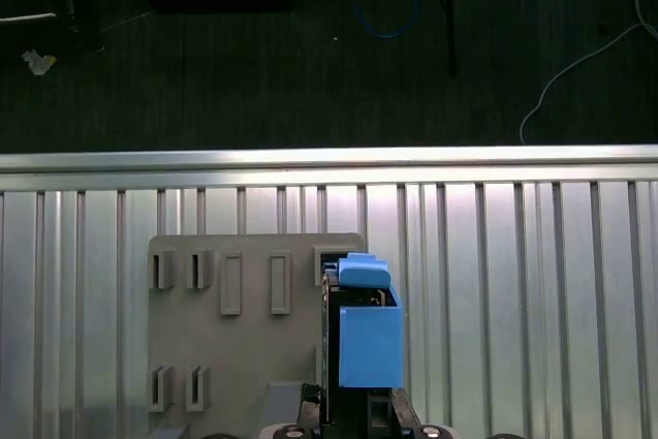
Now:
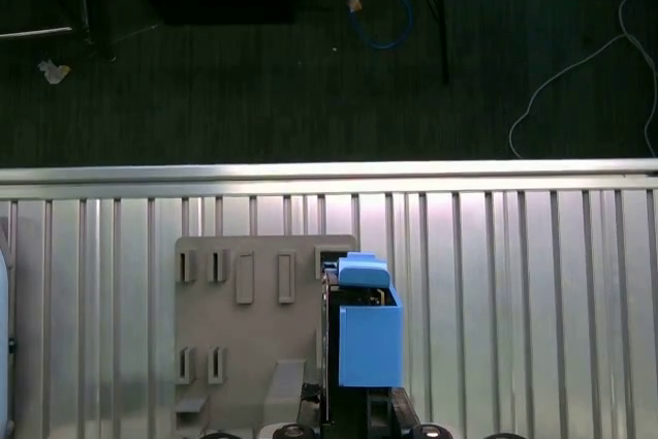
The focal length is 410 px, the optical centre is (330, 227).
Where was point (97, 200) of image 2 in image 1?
[58, 193]
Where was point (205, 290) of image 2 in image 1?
[183, 299]
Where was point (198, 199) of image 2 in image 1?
[177, 191]
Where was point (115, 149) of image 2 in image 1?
[103, 144]
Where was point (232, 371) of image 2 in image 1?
[217, 395]
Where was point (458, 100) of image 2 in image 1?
[466, 92]
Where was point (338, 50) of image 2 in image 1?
[339, 39]
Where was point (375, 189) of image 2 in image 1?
[385, 179]
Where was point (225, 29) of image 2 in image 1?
[220, 17]
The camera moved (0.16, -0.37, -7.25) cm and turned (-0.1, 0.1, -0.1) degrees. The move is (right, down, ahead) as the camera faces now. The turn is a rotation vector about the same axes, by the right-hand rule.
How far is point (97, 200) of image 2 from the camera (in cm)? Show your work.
In image 1: (58, 193)
Lens distortion: small
Corrected for the turn = (58, 193) rotated by (0.1, -0.1, 0.1) degrees = (57, 192)
Parallax in x = 57 - 97 = -40 px
Pixels from centre = 57 - 330 = -273 px
Depth = (focal length · move right - pixels from centre · move ahead) / parallax = (410 · 0.16 - (-273) · (-7.25)) / (-40) = (65.6 - 1979.25) / (-40) = -1913.65 / (-40) = 47.8 cm
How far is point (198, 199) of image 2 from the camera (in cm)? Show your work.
In image 1: (177, 191)
Lens distortion: small
Corrected for the turn = (177, 191) rotated by (0.1, -0.1, 0.1) degrees = (176, 190)
Parallax in x = 176 - 198 = -22 px
Pixels from centre = 176 - 330 = -154 px
Depth = (focal length · move right - pixels from centre · move ahead) / parallax = (410 · 0.16 - (-154) · (-7.25)) / (-22) = (65.6 - 1116.5) / (-22) = -1050.9 / (-22) = 47.8 cm
